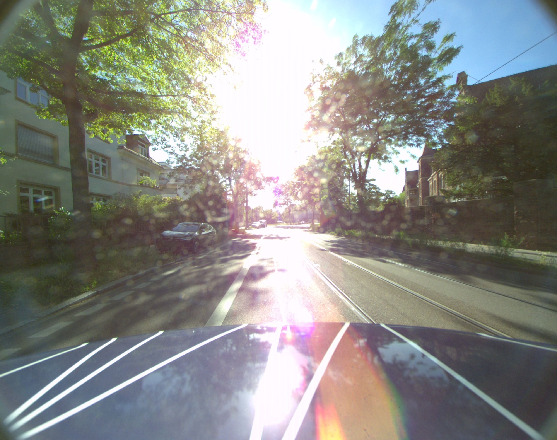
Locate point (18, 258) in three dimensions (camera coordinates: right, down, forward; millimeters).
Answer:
(-8452, 1260, 6525)

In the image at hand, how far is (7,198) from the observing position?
10170 millimetres

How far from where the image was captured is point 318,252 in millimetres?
10427

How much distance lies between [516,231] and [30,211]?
26888 millimetres

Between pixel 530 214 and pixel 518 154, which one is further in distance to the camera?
pixel 518 154

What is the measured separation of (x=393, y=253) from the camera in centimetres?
983

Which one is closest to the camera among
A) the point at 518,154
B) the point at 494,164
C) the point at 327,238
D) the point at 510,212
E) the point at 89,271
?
the point at 89,271

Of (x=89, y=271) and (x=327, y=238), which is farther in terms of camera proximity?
(x=327, y=238)

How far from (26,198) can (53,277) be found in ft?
41.1

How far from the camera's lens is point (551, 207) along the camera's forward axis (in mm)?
7260

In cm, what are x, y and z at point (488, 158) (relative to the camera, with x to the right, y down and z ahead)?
(1292, -377, 1212)

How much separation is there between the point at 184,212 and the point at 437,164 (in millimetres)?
24426

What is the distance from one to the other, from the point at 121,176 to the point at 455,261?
23.7 meters

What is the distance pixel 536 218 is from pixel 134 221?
2082 cm

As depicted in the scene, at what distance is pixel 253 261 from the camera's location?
8.43 m

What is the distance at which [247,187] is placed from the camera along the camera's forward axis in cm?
4039

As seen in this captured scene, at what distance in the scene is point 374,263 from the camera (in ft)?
24.9

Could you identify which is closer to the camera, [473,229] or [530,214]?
[530,214]

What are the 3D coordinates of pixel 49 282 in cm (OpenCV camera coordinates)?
(-606, 167, 530)

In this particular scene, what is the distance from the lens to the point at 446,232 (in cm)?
1164

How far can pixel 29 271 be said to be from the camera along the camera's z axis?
6.73 metres

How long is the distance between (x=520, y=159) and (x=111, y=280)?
19.2 metres

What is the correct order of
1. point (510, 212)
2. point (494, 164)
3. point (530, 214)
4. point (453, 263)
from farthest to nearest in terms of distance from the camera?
point (494, 164) → point (510, 212) → point (530, 214) → point (453, 263)
